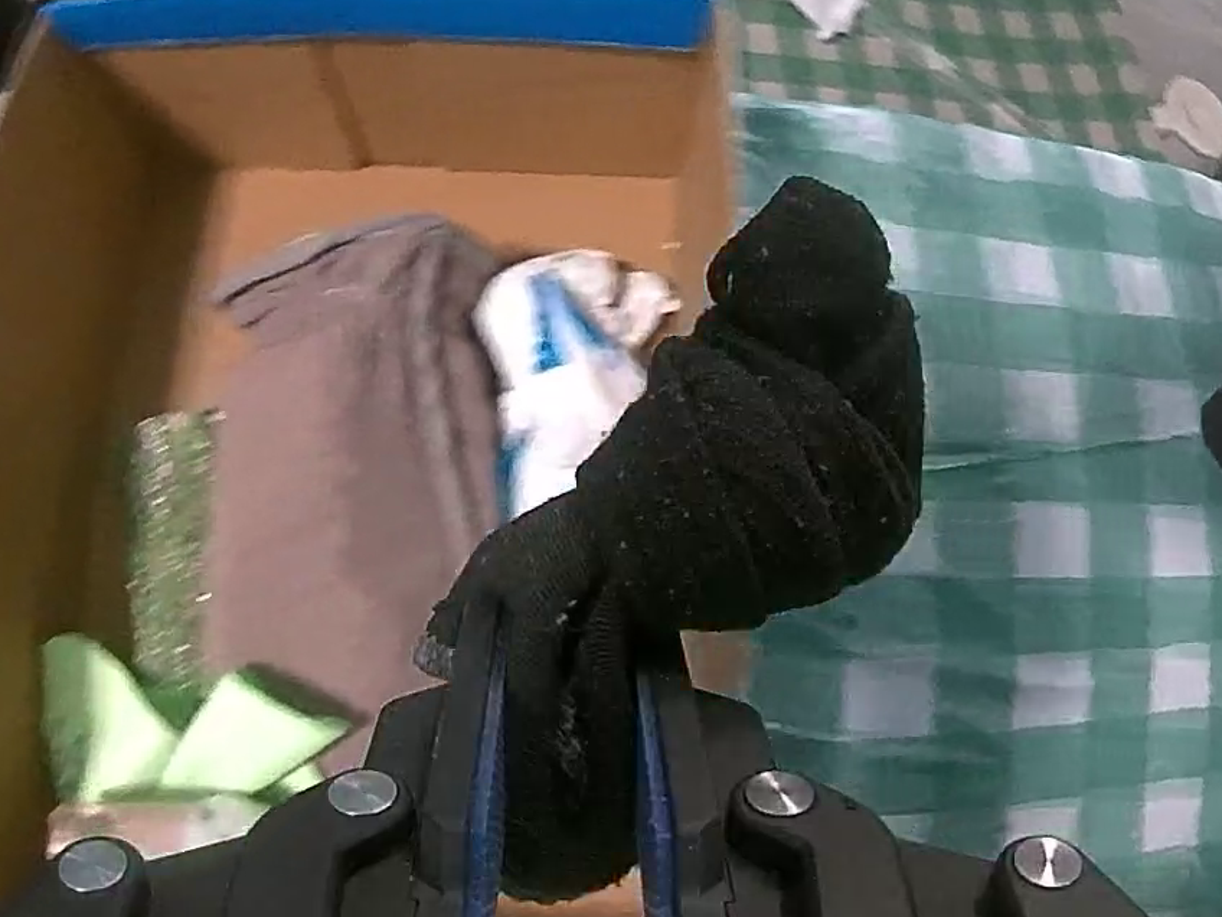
A ruler laid along the grey cloth located at column 360, row 427 would read about 15 centimeters.
A gripper closing on the grey cloth located at column 360, row 427 needs an opening of about 9 centimeters.
Of the cardboard box located at column 169, row 140 and the grey cloth located at column 360, row 427, the lower depth value goes to the grey cloth.
The green cloth located at column 993, row 18 has a depth from the camera of 78 centimeters.
